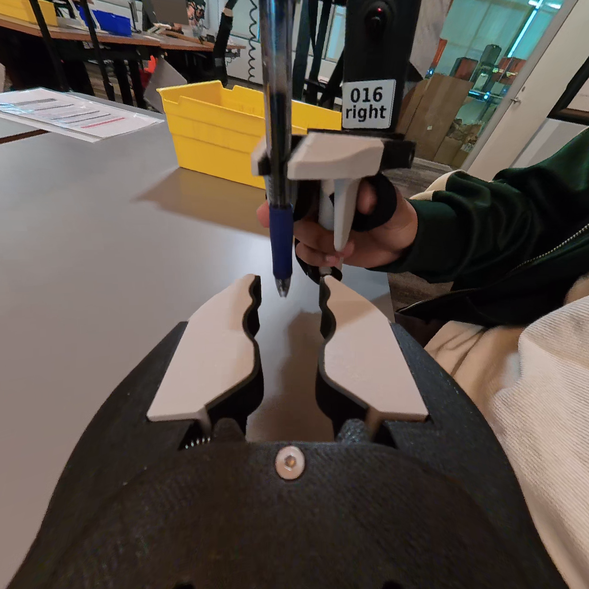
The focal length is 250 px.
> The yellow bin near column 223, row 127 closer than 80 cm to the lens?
yep
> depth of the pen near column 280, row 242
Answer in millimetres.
118 mm
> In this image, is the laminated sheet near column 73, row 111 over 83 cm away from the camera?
nope
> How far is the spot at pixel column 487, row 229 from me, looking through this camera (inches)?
9.7 in
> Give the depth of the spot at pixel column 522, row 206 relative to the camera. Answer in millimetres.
248 mm
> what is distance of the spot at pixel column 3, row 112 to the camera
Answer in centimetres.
43.9 cm
